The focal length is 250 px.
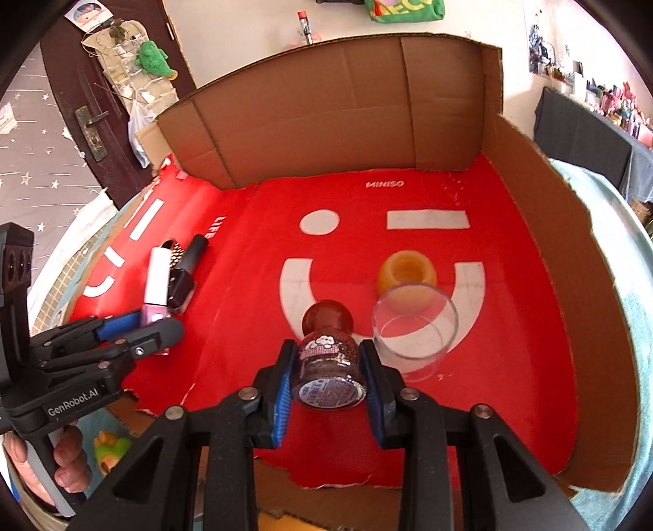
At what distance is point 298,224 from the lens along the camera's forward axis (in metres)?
0.21

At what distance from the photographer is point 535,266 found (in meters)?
0.11

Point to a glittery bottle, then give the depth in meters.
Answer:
(329,370), 0.089 meters

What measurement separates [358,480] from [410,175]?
242 mm

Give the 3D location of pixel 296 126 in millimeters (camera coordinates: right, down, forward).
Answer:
(-29, -152, 207)

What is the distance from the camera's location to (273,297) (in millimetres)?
165

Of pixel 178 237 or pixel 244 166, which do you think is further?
pixel 244 166

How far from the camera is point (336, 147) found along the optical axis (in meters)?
0.22

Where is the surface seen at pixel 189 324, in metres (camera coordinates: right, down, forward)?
(-0.104, 0.031, 0.167)

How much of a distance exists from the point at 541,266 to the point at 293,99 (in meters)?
0.23

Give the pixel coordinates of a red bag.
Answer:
[253,253]

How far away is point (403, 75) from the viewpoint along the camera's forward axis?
14.6 cm

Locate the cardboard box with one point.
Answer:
(543, 229)

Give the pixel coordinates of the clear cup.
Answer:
(414, 331)

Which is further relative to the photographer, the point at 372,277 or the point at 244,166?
the point at 244,166

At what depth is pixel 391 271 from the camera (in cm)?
13.5

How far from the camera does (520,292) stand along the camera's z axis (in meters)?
0.12

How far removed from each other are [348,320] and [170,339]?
118 millimetres

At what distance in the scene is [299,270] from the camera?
0.572 feet

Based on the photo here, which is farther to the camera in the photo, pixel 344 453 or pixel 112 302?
pixel 112 302
